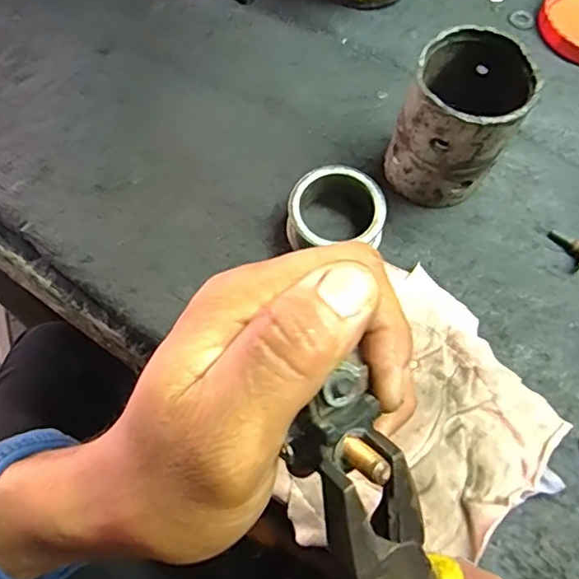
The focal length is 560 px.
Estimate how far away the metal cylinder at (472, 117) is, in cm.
35.8
